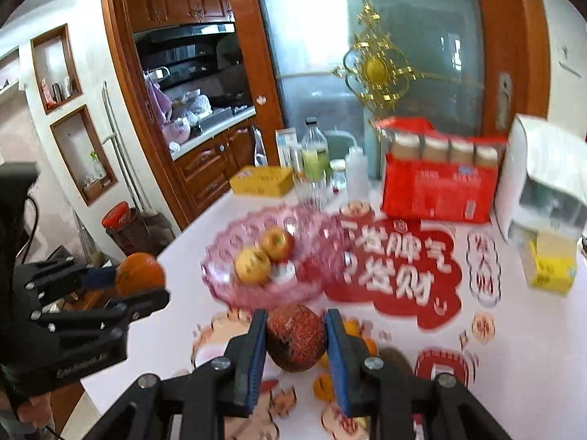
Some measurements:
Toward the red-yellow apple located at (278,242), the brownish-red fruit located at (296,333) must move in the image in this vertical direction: up.
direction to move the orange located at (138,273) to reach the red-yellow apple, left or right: right
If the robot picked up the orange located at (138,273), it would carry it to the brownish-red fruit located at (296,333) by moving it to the right in the frame.
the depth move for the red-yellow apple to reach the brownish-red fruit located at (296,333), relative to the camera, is closer
